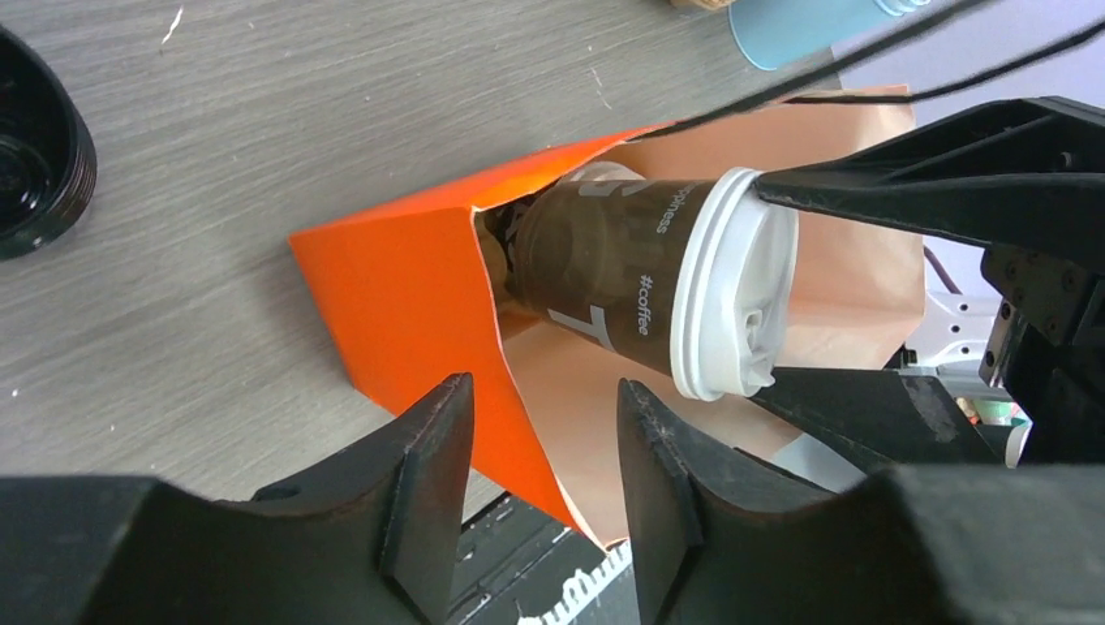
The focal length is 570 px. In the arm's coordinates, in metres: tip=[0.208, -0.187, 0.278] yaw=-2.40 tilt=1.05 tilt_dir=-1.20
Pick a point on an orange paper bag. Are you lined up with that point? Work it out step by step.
Orange paper bag: at (388, 261)
Where the gripper would land if lowered straight down: (353, 367)
Offset right in the picture ≈ -0.014 m (measured parallel to the ground, though from here the point appears right of the landing spot)
Offset up in the picture ≈ 0.045 m
Picture right, in the arm's axes = (cos(yaw), sin(yaw)) = (cos(-2.40), sin(-2.40)) = (-0.737, -0.675)
Picture up, in the arm's axes = (-sin(yaw), cos(yaw)) = (0.675, -0.737)
Move = offset right × picture right + offset up × picture up = -0.014 × (-0.737, -0.675) + 0.045 × (0.675, -0.737) = (0.041, -0.024) m
Target = tip + move = (0.208, -0.187) + (0.041, -0.024) = (0.249, -0.211) m
Distance to move = √(0.041² + (-0.024)²) = 0.048 m
Lined up (within 0.02 m)? 0.048 ≥ 0.02, so no
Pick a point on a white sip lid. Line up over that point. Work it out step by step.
White sip lid: at (742, 246)
Where the gripper would land if lowered straight down: (353, 367)
Offset right in the picture ≈ 0.069 m
Offset up in the picture ≈ 0.043 m
Picture right, in the arm's axes = (cos(yaw), sin(yaw)) = (cos(-2.40), sin(-2.40)) = (-0.737, -0.675)
Picture up, in the arm's axes = (-sin(yaw), cos(yaw)) = (0.675, -0.737)
Move = offset right × picture right + offset up × picture up = 0.069 × (-0.737, -0.675) + 0.043 × (0.675, -0.737) = (-0.022, -0.078) m
Target = tip + move = (0.208, -0.187) + (-0.022, -0.078) = (0.186, -0.265) m
Distance to move = √((-0.022)² + (-0.078)²) = 0.081 m
Already lined up (within 0.02 m)? 0.081 ≥ 0.02, so no
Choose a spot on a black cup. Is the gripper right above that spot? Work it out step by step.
Black cup: at (39, 104)
Where the gripper would land if lowered straight down: (353, 367)
Offset right in the picture ≈ -0.135 m
Offset up in the picture ≈ 0.106 m
Picture right, in the arm's axes = (cos(yaw), sin(yaw)) = (cos(-2.40), sin(-2.40)) = (-0.737, -0.675)
Picture up, in the arm's axes = (-sin(yaw), cos(yaw)) = (0.675, -0.737)
Move = offset right × picture right + offset up × picture up = -0.135 × (-0.737, -0.675) + 0.106 × (0.675, -0.737) = (0.171, 0.013) m
Target = tip + move = (0.208, -0.187) + (0.171, 0.013) = (0.379, -0.174) m
Distance to move = √(0.171² + 0.013²) = 0.171 m
Lined up (within 0.02 m)? 0.171 ≥ 0.02, so no
